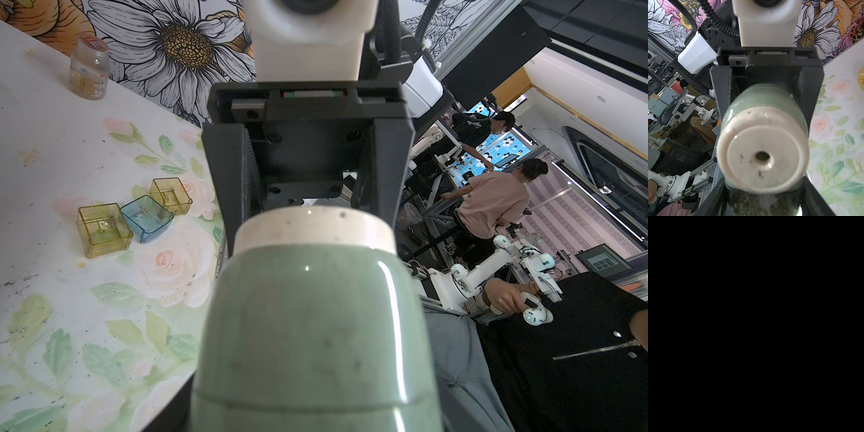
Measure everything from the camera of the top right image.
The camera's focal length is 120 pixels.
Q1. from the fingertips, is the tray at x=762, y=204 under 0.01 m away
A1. No.

